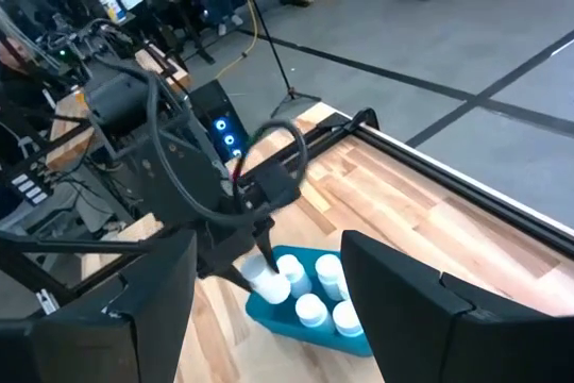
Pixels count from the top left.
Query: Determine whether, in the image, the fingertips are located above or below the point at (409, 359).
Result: In the image, the fingertips are above the point at (409, 359).
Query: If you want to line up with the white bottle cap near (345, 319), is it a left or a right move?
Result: Right, judging by the image.
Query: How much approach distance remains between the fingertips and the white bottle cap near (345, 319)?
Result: 0.250 meters forward.
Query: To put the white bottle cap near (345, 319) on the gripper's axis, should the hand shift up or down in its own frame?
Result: The gripper should go down.
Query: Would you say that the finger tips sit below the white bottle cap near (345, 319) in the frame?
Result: No.
